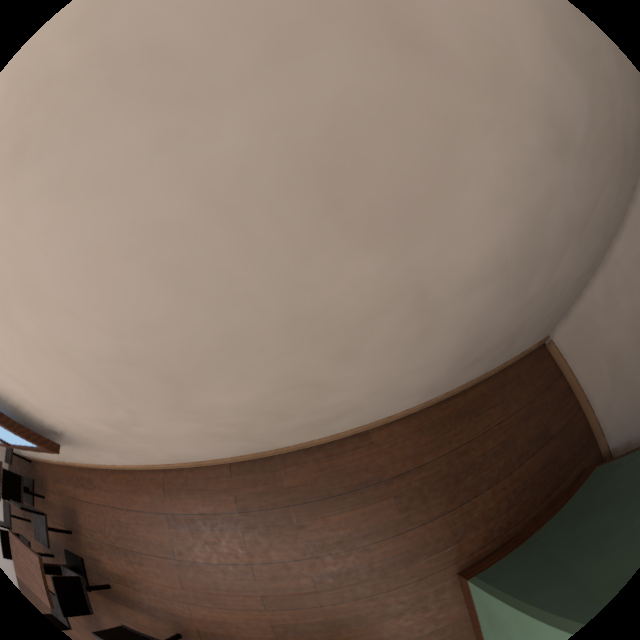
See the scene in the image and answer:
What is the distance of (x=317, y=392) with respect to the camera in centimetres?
83.6

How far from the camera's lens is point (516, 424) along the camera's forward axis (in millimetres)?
1289

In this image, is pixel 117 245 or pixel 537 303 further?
pixel 537 303

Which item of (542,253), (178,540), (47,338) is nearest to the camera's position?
(47,338)

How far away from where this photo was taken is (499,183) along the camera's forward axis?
1.171ft

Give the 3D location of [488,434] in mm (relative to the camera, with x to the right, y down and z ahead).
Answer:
(1195, 812, 1307)

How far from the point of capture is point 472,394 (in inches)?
59.82

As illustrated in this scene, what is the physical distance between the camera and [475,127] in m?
0.263

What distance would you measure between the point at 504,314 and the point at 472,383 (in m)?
0.894

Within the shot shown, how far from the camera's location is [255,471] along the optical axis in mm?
1382

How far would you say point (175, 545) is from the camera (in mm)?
986

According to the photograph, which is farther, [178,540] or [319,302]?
[178,540]

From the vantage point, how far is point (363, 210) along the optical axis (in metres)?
0.362

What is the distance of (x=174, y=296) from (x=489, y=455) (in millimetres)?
1920

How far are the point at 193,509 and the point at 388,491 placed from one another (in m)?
1.350

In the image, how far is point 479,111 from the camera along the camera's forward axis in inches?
9.37

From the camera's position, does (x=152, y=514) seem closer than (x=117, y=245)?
No

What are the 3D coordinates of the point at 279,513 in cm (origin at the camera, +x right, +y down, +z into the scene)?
(-25.7, 122.6, 119.0)

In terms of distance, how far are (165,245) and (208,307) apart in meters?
0.151

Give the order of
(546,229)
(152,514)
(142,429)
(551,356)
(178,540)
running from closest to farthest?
(546,229) < (142,429) < (178,540) < (152,514) < (551,356)

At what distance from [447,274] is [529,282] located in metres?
0.534

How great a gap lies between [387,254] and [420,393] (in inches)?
41.96

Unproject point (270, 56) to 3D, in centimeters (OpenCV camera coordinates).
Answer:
(-5.8, -30.6, 15.9)
